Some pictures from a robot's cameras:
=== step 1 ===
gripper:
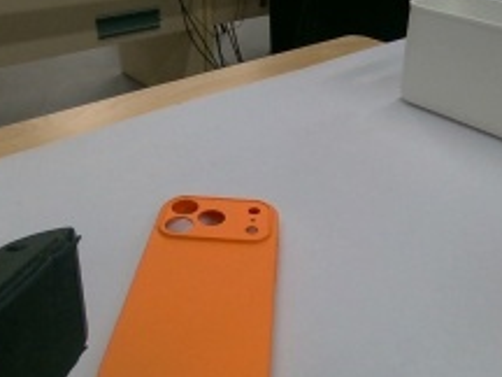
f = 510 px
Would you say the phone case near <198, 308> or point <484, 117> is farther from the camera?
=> Point <484, 117>.
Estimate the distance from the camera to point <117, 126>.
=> 17.4 inches.
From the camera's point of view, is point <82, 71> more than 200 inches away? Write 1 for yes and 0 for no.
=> 0
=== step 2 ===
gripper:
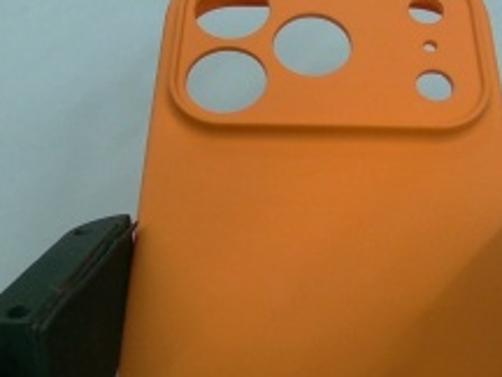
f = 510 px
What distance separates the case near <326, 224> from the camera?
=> 3.4 inches.
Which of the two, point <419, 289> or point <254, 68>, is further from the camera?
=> Point <254, 68>.
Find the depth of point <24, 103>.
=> 7.3 inches.
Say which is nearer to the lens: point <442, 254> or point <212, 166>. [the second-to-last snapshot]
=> Point <442, 254>.
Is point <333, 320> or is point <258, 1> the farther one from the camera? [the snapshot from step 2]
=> Point <258, 1>.
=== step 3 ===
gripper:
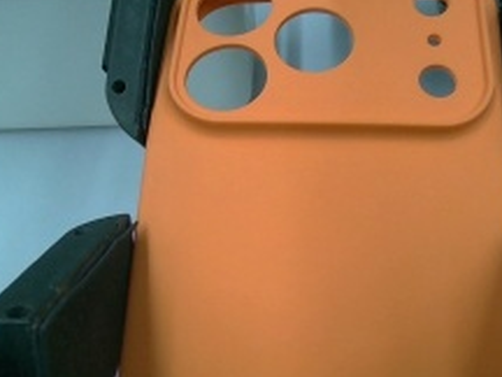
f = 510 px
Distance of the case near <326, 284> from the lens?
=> 3.5 inches.
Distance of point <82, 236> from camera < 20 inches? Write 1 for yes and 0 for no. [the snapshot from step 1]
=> 1
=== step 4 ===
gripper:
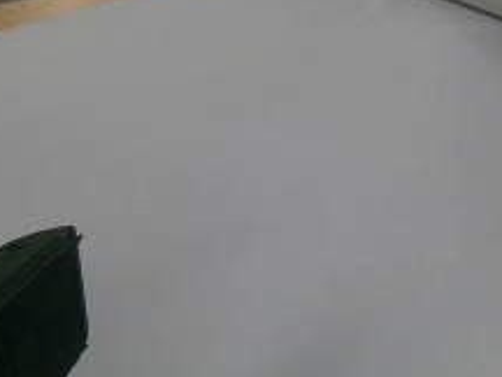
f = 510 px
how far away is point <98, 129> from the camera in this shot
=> 11.0 inches.
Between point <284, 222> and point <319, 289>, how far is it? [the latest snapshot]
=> 1.6 inches.
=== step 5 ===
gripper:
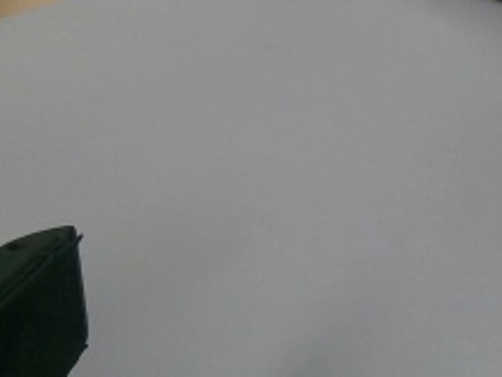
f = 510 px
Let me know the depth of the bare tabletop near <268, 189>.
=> 9.2 inches.
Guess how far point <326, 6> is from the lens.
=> 15.1 inches.
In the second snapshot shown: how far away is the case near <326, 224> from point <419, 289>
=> 0.7 inches.
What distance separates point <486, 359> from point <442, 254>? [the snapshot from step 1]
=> 3.2 inches.
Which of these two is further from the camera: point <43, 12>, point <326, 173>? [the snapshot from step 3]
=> Point <43, 12>.
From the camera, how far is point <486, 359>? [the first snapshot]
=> 9.4 inches.
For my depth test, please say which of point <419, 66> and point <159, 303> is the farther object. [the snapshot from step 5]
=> Point <419, 66>.
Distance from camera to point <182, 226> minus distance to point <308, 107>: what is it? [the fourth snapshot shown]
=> -3.0 inches.
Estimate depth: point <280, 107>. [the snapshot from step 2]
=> 3.7 inches.
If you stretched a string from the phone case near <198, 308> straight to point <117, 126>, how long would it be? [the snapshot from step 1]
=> 9.4 inches.
